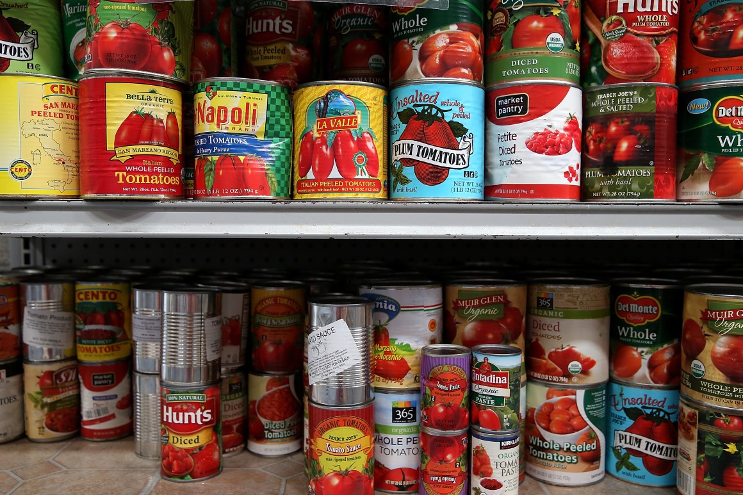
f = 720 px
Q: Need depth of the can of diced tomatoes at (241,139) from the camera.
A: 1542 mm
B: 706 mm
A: B: 706 mm
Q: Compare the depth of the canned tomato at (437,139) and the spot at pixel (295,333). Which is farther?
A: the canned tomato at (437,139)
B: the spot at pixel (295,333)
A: B: the spot at pixel (295,333)
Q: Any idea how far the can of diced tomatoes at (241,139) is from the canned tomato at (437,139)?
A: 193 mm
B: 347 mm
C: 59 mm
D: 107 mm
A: A: 193 mm
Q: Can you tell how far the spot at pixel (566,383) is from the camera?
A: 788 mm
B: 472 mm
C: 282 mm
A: A: 788 mm
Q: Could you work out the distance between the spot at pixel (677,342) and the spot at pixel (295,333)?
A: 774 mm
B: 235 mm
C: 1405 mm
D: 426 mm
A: D: 426 mm
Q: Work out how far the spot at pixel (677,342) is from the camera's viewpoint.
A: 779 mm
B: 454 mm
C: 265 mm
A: A: 779 mm
